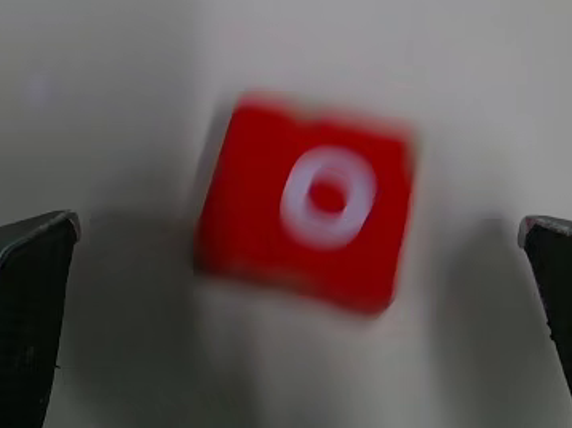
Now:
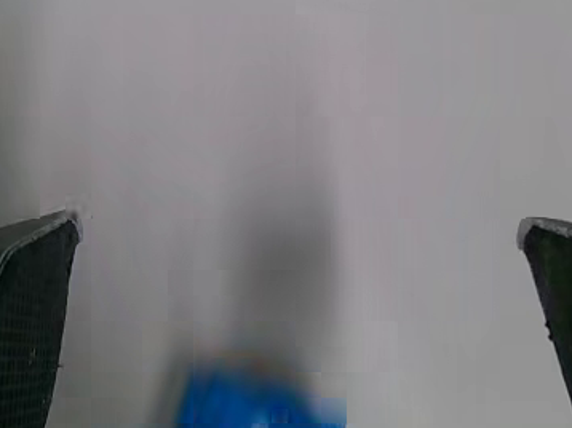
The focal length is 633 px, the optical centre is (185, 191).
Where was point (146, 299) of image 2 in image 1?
out of view
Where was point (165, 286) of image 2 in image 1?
out of view
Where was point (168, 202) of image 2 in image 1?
out of view
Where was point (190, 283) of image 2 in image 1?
out of view
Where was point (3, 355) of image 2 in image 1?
on the gripper
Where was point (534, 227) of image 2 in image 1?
on the gripper
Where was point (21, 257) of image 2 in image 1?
on the gripper
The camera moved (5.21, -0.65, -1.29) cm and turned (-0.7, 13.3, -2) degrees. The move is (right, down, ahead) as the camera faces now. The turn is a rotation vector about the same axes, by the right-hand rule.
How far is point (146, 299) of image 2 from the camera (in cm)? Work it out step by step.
Same point in image 1: out of view, so can't triangulate
Estimated depth ≈ 13.2 cm
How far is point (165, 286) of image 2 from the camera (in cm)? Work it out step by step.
Same point in image 1: out of view, so can't triangulate
Estimated depth ≈ 13.5 cm
